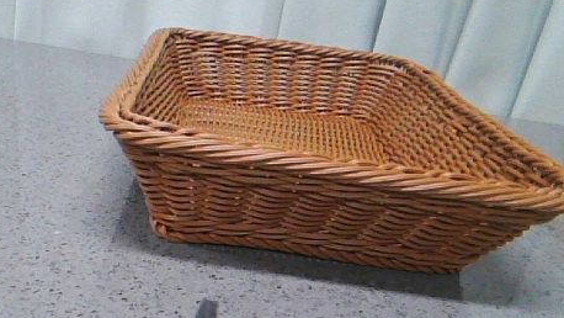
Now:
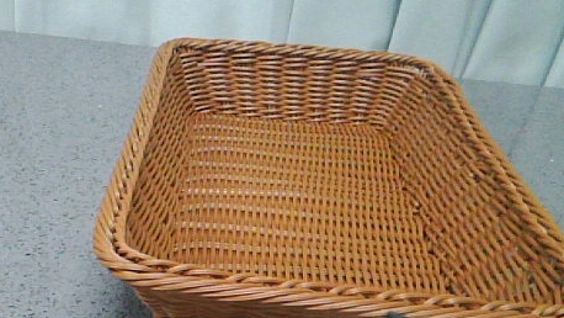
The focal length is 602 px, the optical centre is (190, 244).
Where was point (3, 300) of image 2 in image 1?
out of view
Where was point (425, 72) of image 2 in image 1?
[405, 67]
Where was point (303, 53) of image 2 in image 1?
[291, 47]
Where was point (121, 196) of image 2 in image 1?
[126, 94]
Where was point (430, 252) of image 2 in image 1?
hidden
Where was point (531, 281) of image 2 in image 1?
hidden
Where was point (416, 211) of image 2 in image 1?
hidden
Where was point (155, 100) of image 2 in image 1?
[155, 54]
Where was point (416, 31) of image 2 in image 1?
hidden
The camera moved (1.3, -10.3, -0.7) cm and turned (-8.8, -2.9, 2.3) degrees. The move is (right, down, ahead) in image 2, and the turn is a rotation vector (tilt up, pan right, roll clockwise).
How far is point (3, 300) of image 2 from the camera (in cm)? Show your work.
In image 1: out of view, so can't triangulate
Estimated depth ~ 34.4 cm
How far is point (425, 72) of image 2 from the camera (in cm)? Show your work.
In image 1: (405, 67)
Lens distortion: small
Corrected for the turn = (405, 67) rotated by (8.8, 2.9, -2.3) degrees = (445, -54)
Disparity in y = -54 - 72 = -126 px
Pixels from centre = -54 - 244 = -298 px
Depth = (focal length * move down - pixels from centre * move ahead) / disparity = (602 * (-10.3) - (-298) * (-0.7)) / (-126) = (-6200.6 - 208.6) / (-126) = -6409.2 / (-126) = 50.9 cm
